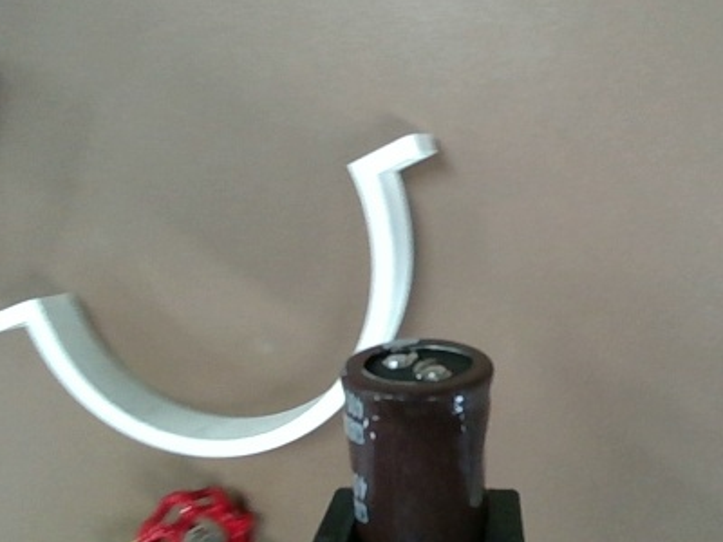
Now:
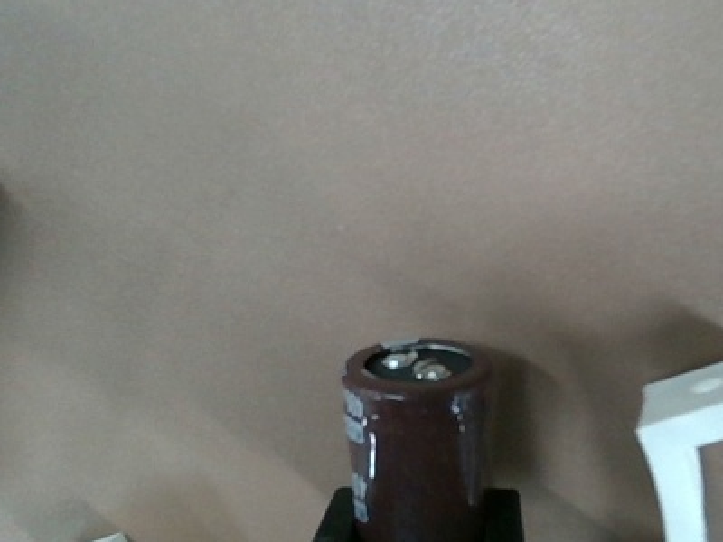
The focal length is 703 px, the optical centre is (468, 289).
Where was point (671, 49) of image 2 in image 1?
out of view
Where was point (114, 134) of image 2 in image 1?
[61, 24]
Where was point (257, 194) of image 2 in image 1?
[151, 58]
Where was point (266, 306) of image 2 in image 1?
[159, 128]
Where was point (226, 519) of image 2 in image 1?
[139, 273]
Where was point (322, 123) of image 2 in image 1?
[187, 13]
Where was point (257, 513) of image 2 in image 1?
[158, 267]
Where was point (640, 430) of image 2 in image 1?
[355, 164]
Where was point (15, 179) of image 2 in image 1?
out of view
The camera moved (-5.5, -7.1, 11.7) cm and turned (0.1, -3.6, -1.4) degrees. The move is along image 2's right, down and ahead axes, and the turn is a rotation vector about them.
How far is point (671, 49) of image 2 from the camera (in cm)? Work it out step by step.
Same point in image 1: out of view, so can't triangulate
Depth ≈ 13.9 cm
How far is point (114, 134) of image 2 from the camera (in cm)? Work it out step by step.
Same point in image 1: (61, 24)
Lens distortion: small
Without the rotation = (61, 24) rotated by (-0.1, 3.6, 1.4) degrees = (124, 25)
Disparity in y = 25 - 134 = -109 px
Pixels from centre = 25 - 289 = -264 px
Depth = (focal length × move down - pixels from centre × move ahead) / disparity = (703 × (-7.1) - (-264) × 11.7) / (-109) = (-4991.3 - (-3088.8)) / (-109) = -1902.5 / (-109) = 17.5 cm
